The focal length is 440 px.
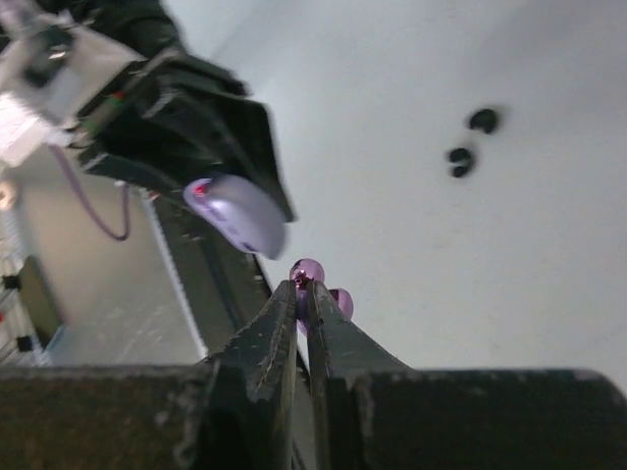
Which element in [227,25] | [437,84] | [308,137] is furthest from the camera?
[227,25]

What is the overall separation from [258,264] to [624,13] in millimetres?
404

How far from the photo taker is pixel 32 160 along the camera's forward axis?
792mm

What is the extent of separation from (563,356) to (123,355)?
55.3 cm

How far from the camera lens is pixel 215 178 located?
9.88 inches

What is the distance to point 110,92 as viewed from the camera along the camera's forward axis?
0.22 metres

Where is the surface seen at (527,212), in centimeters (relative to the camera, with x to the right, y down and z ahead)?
(17.8, -1.9, 36.8)

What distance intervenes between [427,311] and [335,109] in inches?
8.95

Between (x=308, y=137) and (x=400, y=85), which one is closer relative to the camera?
(x=400, y=85)

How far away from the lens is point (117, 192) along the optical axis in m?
0.65

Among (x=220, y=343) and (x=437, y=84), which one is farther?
(x=220, y=343)

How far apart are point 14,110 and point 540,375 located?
0.651ft

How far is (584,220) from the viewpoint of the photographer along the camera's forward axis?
0.35 m

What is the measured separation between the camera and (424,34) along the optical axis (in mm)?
420

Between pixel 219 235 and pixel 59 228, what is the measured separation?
368mm

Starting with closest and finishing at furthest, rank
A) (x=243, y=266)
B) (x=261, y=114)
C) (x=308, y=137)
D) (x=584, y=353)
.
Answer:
(x=261, y=114) < (x=584, y=353) < (x=308, y=137) < (x=243, y=266)

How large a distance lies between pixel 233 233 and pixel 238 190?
30 mm

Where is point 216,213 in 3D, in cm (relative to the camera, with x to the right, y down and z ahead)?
(-5.6, -1.2, 25.1)

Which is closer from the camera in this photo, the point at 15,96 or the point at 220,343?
the point at 15,96

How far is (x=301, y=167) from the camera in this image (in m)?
0.49

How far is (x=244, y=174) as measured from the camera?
0.26 meters

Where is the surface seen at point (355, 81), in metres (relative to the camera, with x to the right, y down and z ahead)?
(0.043, -0.160, 0.456)

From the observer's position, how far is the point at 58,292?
72.1cm
